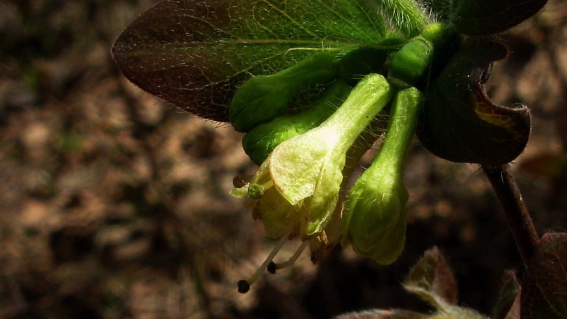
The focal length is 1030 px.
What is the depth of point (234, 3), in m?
0.09
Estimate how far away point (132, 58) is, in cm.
8.4
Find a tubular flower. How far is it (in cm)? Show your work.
Pixel: (316, 169)
Opposite edges: (267, 233), (382, 77)
Span in the image = sqrt((382 - 267)^2 + (233 - 77)^2) = 194 px
Actual span ≈ 1.5 cm
Depth = focal length * actual span / span in the image = 1030 * 1.5 / 194 = 8.0 cm
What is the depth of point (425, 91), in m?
0.08
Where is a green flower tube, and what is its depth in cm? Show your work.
Pixel: (384, 188)
Opposite edges: (365, 256), (410, 88)
Span in the image = sqrt((410 - 365)^2 + (256 - 88)^2) = 174 px
Actual span ≈ 1.4 cm
Depth = focal length * actual span / span in the image = 1030 * 1.4 / 174 = 8.3 cm
